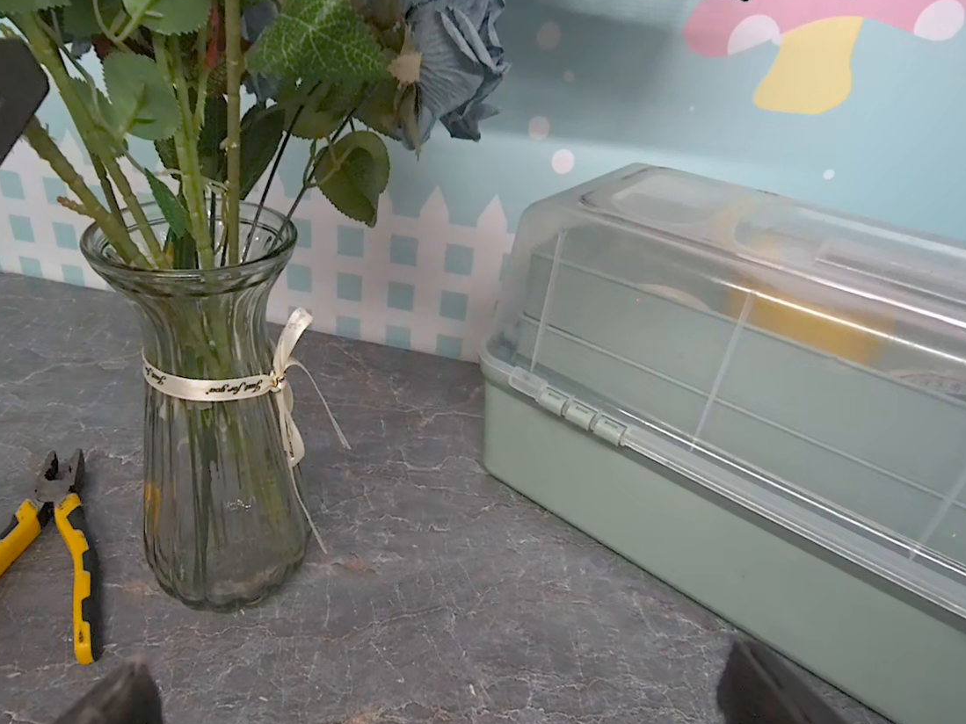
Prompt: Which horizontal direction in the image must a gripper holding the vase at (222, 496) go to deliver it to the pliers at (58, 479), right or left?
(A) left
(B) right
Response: (A) left

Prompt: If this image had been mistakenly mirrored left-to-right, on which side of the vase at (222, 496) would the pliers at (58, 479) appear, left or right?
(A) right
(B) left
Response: (A) right

